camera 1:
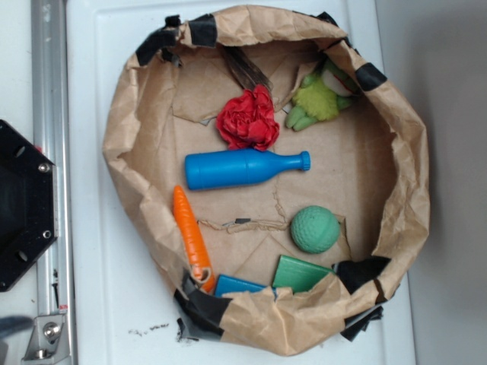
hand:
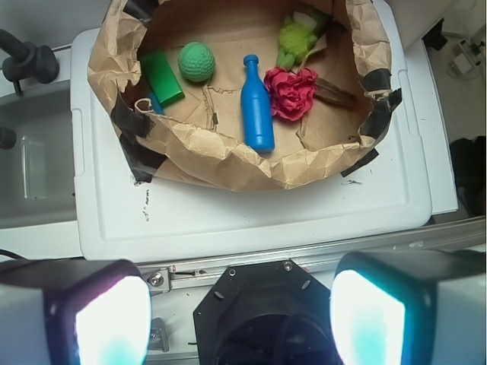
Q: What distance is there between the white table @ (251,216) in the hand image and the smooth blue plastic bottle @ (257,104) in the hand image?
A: Measured in 3D, the distance from the white table @ (251,216) in the hand image to the smooth blue plastic bottle @ (257,104) in the hand image is 4.8 in.
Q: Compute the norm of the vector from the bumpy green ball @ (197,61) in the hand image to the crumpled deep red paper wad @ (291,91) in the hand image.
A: Between the bumpy green ball @ (197,61) in the hand image and the crumpled deep red paper wad @ (291,91) in the hand image, the distance is 4.2 in.
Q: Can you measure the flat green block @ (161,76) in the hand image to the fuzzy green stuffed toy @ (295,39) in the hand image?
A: Measured in 3D, the distance from the flat green block @ (161,76) in the hand image to the fuzzy green stuffed toy @ (295,39) in the hand image is 6.1 in.
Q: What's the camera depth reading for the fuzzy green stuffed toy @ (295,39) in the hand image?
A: The camera sees the fuzzy green stuffed toy @ (295,39) in the hand image at a depth of 10.6 in.
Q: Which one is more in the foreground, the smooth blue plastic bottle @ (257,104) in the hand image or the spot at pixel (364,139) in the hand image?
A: In the depth comparison of the smooth blue plastic bottle @ (257,104) in the hand image and the spot at pixel (364,139) in the hand image, the closer one is the spot at pixel (364,139) in the hand image.
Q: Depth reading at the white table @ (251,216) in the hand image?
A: Along the camera's viewing axis, the white table @ (251,216) in the hand image is 11.1 in out.
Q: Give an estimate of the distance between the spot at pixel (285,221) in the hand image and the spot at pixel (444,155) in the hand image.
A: Straight-line distance, the spot at pixel (285,221) in the hand image to the spot at pixel (444,155) in the hand image: 8.7 in.
